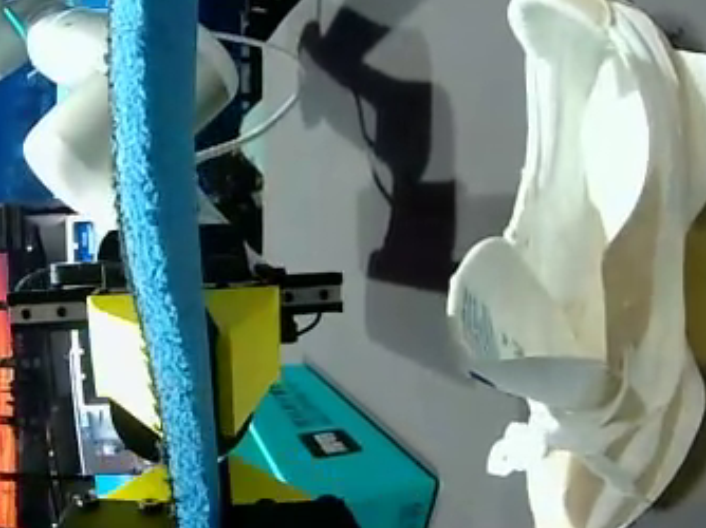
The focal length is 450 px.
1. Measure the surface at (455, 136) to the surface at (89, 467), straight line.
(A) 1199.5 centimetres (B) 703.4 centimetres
(B) 703.4 centimetres
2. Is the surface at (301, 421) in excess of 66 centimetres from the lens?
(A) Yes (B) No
(B) No
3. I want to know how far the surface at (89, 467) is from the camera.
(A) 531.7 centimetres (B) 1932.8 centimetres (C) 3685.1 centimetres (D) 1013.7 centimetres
(A) 531.7 centimetres
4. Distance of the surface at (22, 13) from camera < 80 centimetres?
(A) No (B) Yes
(B) Yes
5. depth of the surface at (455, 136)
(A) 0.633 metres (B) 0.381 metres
(B) 0.381 metres
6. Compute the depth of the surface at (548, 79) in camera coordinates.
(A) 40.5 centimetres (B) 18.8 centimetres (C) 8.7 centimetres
(B) 18.8 centimetres
